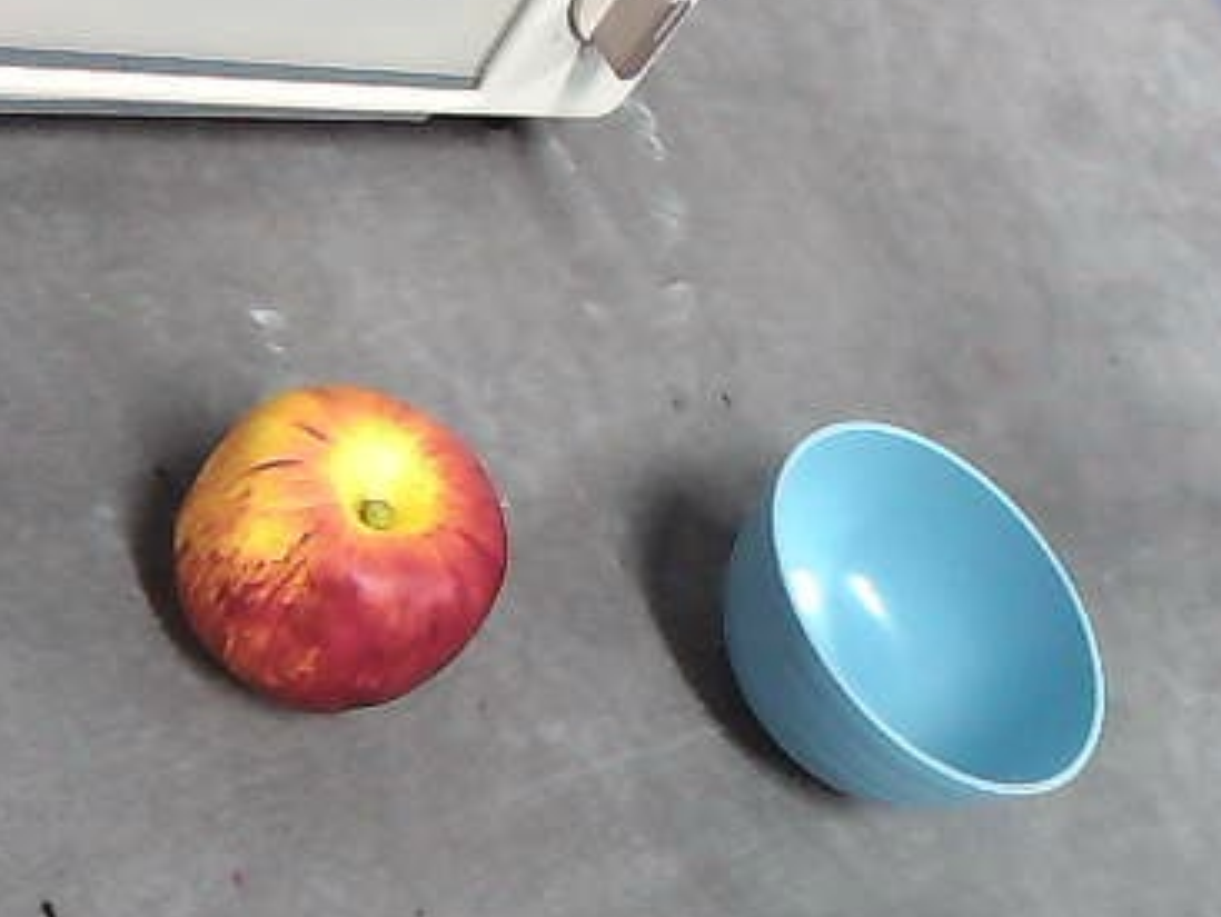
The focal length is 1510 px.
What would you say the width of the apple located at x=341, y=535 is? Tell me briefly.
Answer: Probably around 2.7 inches.
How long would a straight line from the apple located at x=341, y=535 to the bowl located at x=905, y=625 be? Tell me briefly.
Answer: Somewhere around 9.2 inches.
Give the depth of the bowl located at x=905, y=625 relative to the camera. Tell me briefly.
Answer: Its depth is about 19.2 inches.
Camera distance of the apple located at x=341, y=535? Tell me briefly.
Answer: 12.8 inches, roughly.
